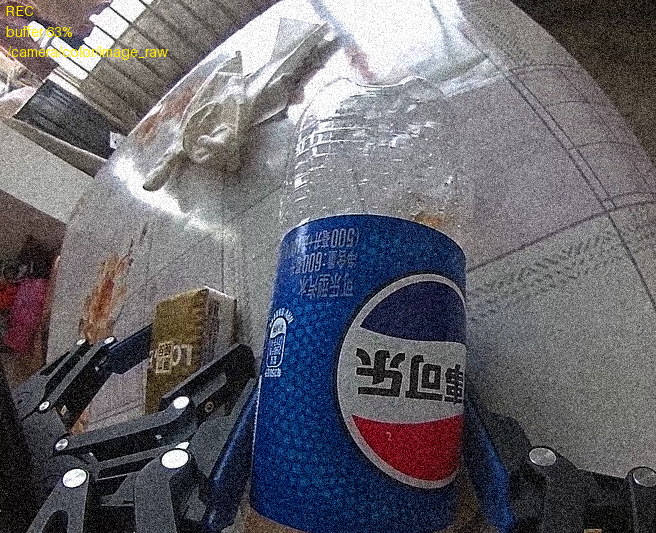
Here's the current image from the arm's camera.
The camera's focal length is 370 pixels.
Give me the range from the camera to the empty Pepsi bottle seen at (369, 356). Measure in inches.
around 3.2 in

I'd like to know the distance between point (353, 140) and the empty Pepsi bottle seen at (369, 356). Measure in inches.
around 2.7 in

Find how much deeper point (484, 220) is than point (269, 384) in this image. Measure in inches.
around 2.0 in

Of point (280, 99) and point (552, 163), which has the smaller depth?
point (552, 163)

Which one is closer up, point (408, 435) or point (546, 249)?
point (408, 435)

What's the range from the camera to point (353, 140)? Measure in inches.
around 4.5 in

